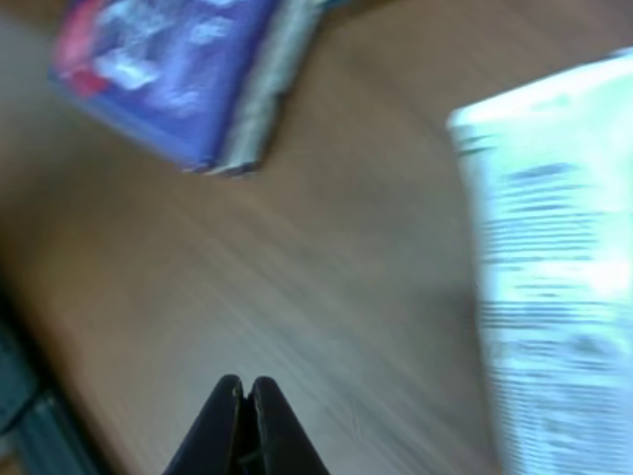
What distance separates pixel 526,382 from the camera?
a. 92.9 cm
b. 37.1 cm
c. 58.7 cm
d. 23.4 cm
d
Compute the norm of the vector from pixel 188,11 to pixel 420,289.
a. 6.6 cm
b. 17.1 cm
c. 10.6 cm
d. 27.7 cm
b
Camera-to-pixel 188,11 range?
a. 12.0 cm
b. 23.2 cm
b
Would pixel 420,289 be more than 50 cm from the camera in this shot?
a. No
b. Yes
a
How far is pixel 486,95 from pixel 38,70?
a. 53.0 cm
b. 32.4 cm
b
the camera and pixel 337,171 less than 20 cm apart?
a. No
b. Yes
a
